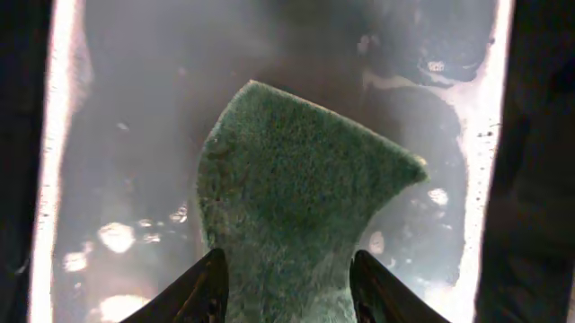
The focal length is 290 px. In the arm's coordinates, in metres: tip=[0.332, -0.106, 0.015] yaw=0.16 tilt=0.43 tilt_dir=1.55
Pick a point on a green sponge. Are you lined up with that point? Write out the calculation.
Green sponge: pixel (288, 143)
Where the gripper would land: (284, 246)
Gap right in the image ~ 0.001 m
Gap up in the image ~ 0.040 m
Image right, in the arm's axes = (cos(yaw), sin(yaw)) = (cos(0.16), sin(0.16)) = (0.987, 0.159)
Image up, in the arm's axes = (-sin(yaw), cos(yaw)) = (-0.159, 0.987)
Move = gap right * image right + gap up * image up = 0.001 * (0.987, 0.159) + 0.040 * (-0.159, 0.987) = (-0.005, 0.040) m
Target = tip + move = (0.332, -0.106) + (-0.005, 0.040) = (0.327, -0.066) m
Length of the move = sqrt((-0.005)**2 + 0.040**2) = 0.040 m
Lined up (within 0.02 m)? 0.040 >= 0.02, so no
